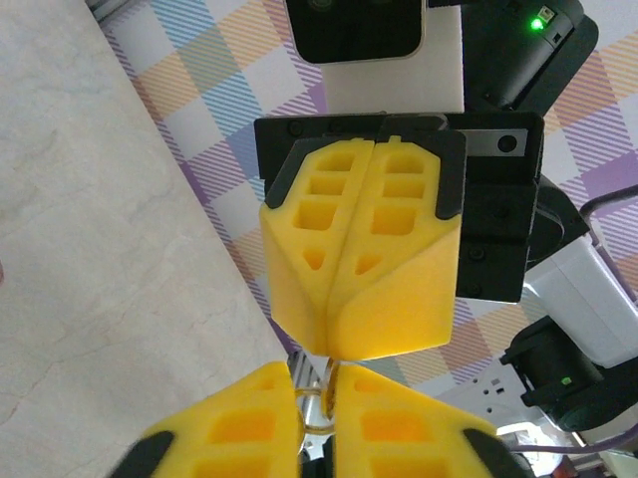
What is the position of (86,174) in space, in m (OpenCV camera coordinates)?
(-0.264, -0.076, 0.451)

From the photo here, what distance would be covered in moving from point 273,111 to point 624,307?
23.34 inches

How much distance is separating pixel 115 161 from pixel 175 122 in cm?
25.1

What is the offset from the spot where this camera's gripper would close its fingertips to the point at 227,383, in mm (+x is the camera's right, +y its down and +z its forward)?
(-115, 156, 427)

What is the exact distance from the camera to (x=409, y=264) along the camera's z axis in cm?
8.2

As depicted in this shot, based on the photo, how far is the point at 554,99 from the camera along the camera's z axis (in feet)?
0.65

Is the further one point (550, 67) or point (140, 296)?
point (140, 296)

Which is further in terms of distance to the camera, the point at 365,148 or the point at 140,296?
the point at 140,296

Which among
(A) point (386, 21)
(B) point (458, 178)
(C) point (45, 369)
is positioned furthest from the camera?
(C) point (45, 369)

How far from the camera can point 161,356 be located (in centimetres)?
43.2

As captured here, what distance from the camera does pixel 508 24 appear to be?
6.72 inches

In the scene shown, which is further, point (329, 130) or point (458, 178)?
point (329, 130)

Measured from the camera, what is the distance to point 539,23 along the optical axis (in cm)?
16.9

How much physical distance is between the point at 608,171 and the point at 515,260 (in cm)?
69.3

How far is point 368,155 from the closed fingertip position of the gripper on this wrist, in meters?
0.06

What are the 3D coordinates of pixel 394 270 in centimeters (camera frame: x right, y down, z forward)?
(1.7, 0.6, 8.1)

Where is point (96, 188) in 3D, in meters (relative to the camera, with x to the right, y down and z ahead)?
(-0.255, -0.061, 0.456)

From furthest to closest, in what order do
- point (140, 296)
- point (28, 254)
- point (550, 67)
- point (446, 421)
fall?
1. point (140, 296)
2. point (28, 254)
3. point (550, 67)
4. point (446, 421)

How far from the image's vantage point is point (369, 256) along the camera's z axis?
3.33 inches

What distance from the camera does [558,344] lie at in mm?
382

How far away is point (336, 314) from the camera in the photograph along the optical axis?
77mm

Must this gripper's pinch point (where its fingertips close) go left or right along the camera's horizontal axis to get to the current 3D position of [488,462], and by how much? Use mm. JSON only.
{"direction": "right", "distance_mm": 24}

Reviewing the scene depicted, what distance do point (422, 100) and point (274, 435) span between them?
11.9cm

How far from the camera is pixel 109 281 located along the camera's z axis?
40.9 cm

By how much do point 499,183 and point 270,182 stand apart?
0.08m

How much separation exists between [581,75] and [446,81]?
2.201 feet

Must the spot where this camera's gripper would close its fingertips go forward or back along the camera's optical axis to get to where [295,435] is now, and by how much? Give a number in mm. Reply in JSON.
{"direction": "back", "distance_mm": 25}
